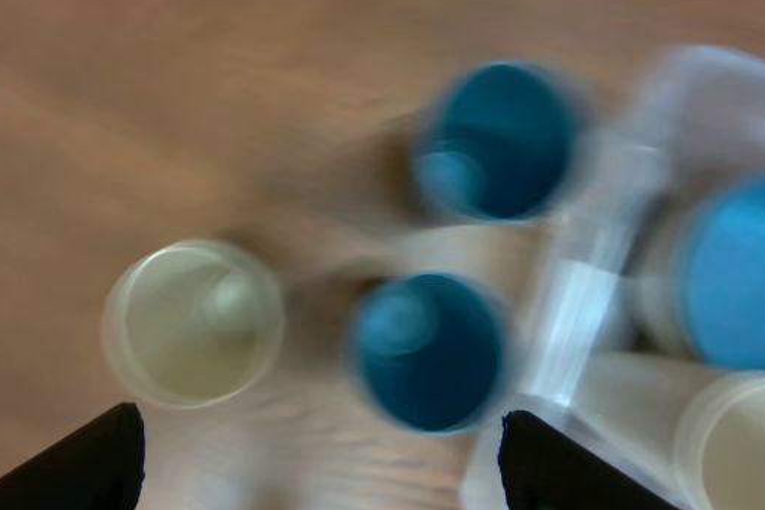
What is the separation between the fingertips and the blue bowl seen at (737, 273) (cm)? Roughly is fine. 45 centimetres.
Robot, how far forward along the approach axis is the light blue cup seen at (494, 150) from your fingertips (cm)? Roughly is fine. 30 centimetres.
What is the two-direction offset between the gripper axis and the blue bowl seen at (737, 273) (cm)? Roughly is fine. Right: 34 centimetres, down: 11 centimetres.
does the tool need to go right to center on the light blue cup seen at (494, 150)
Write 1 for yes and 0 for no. 1
